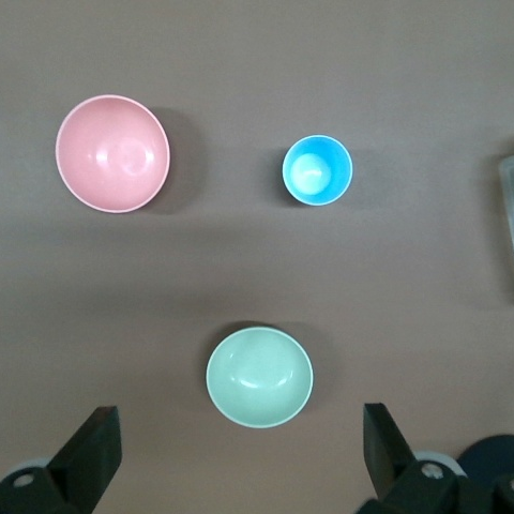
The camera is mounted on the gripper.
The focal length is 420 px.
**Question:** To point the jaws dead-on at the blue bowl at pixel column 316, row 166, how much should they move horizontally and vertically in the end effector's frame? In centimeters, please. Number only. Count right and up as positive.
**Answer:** (7.2, 13.3)

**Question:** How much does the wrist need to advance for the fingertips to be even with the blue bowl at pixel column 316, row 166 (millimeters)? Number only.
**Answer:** 376

